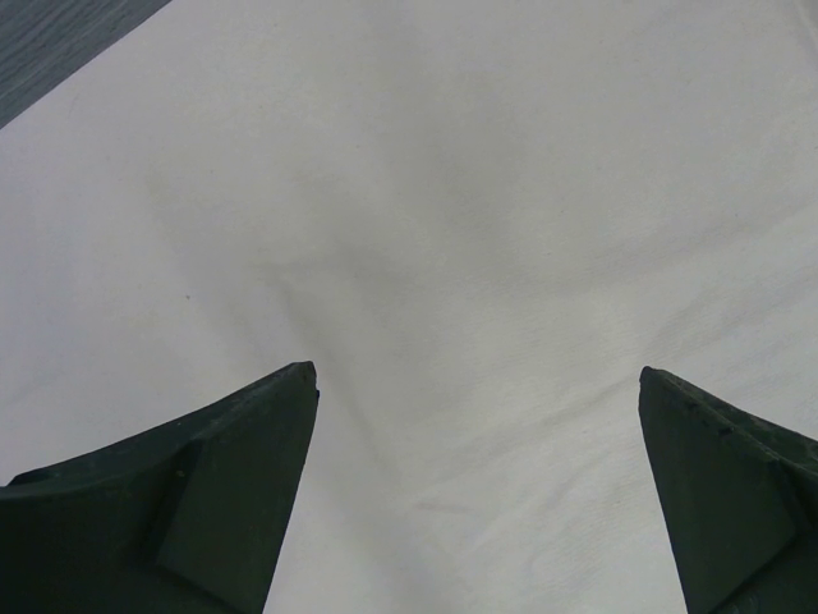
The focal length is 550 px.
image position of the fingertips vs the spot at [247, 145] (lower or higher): lower
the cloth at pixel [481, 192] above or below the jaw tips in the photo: above
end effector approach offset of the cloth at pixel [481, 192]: 15.1 cm
